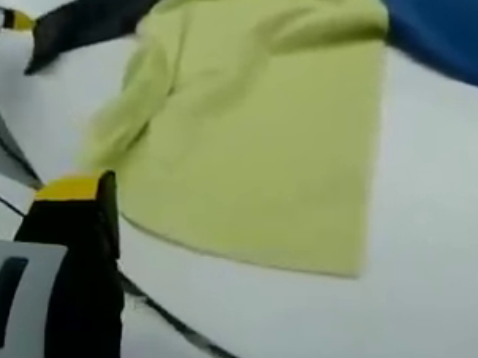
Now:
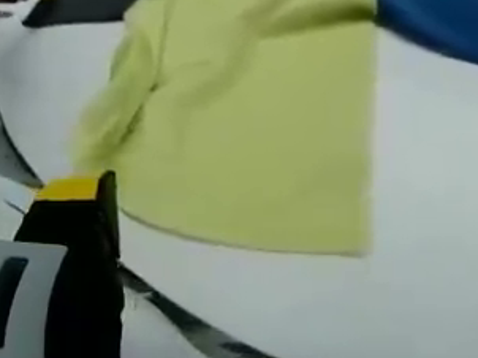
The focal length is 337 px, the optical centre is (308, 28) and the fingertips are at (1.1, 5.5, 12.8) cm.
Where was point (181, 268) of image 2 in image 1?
[178, 276]
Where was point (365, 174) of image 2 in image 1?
[366, 191]
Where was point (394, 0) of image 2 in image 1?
[405, 18]
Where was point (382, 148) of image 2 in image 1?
[385, 168]
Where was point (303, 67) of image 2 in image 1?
[312, 84]
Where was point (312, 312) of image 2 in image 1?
[305, 327]
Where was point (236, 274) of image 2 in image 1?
[232, 286]
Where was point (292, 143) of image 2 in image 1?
[296, 159]
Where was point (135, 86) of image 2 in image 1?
[148, 94]
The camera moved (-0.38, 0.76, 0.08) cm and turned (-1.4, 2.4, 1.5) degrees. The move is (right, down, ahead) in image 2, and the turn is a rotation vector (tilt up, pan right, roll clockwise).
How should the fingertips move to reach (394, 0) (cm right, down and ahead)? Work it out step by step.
Match in image 1: (405, 18)
Lens distortion: small
Without the rotation = (405, 18) rotated by (1.4, -2.4, -1.5) degrees = (390, 8)
Disparity in y = 8 - 0 = 8 px, too small to triangulate
Depth by eye ≈ 30.4 cm
Right of the camera ≈ 8.0 cm
Down from the camera ≈ -2.6 cm
Offset = (right, down, depth) - fingertips = (8.0, -2.6, 30.4) - (1.1, 5.5, 12.8) = (6.9, -8.1, 17.6) cm
Between the fingers? no
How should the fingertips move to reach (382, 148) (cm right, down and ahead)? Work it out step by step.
Match in image 1: (385, 168)
Lens distortion: too large to triangulate
Depth by eye ≈ 23.2 cm
Right of the camera ≈ 5.4 cm
Down from the camera ≈ 8.8 cm
Offset = (right, down, depth) - fingertips = (5.4, 8.8, 23.2) - (1.1, 5.5, 12.8) = (4.3, 3.3, 10.4) cm
Between the fingers? no
